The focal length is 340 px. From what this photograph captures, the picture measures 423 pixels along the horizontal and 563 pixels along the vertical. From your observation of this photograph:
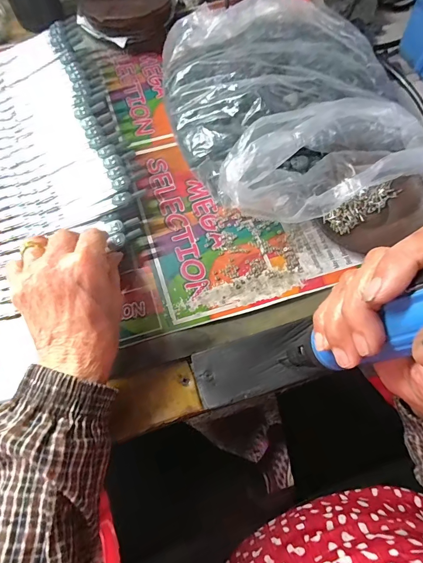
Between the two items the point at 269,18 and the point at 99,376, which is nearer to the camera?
the point at 99,376

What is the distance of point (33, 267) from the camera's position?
239 mm

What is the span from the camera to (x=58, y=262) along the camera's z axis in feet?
0.758

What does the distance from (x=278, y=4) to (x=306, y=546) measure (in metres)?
0.530

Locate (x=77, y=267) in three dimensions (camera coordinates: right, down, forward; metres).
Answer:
(-0.090, -0.009, 0.231)

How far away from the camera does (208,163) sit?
1.240ft

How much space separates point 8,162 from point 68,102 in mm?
93

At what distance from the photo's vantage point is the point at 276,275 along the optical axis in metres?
0.336

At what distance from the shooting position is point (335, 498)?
35.4cm

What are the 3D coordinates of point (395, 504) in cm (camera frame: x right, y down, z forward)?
(18.9, 23.0, 34.1)

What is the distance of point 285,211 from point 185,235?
4.05 inches

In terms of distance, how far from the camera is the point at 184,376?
29.5cm

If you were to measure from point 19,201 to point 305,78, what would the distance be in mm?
321

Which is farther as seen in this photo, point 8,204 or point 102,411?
point 8,204

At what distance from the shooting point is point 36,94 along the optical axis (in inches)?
16.08

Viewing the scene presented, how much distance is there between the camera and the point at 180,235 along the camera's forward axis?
0.359 metres

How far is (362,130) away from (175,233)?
22.6cm

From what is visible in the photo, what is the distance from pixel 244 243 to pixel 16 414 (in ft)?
0.800

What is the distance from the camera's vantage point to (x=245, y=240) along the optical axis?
0.354 m

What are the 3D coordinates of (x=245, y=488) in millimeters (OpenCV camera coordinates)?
(68, 415, 665)

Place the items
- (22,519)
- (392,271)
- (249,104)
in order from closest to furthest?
(392,271) < (22,519) < (249,104)

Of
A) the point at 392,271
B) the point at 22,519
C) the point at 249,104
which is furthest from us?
the point at 249,104

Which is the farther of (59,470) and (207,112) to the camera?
(207,112)
